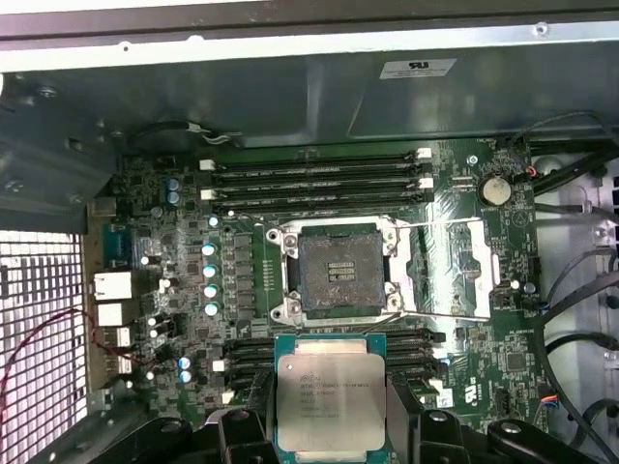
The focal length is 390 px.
<question>Please say whether the socket appears left or right of the motherboard at (146, 193) in the photo.</question>
<answer>Right</answer>
<question>in the photo, does the motherboard at (146, 193) have to go down or up to get to the cpu?</question>
<answer>Down</answer>
<question>Would carrying the cpu to the socket move it farther from the camera or closer to the camera?</question>
<answer>Farther</answer>
<question>Please say whether the socket is narrow enough for gripper fingers that open to 4 cm. Answer yes or no.</question>
<answer>No</answer>
